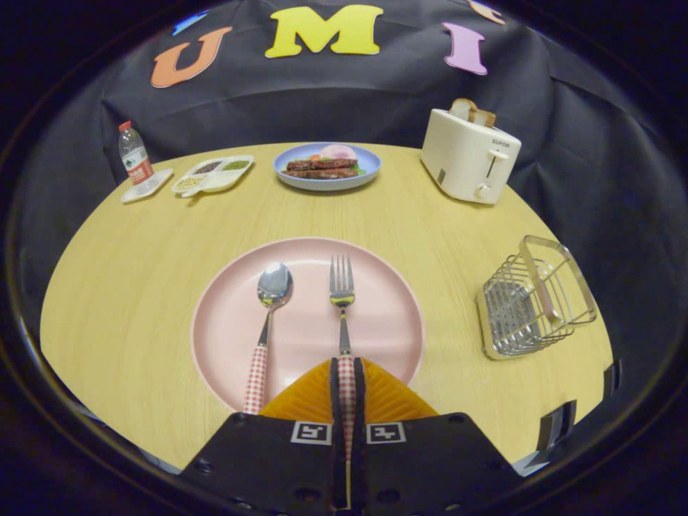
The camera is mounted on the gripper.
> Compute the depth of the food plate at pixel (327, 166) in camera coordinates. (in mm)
~363 mm.
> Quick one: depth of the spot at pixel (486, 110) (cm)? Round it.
~52 cm.
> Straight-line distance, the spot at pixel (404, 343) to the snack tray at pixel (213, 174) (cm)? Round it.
~46 cm.
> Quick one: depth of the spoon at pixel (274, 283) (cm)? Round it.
~21 cm.
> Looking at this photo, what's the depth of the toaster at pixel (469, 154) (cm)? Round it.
~29 cm.
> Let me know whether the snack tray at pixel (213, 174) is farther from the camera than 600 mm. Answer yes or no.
No.
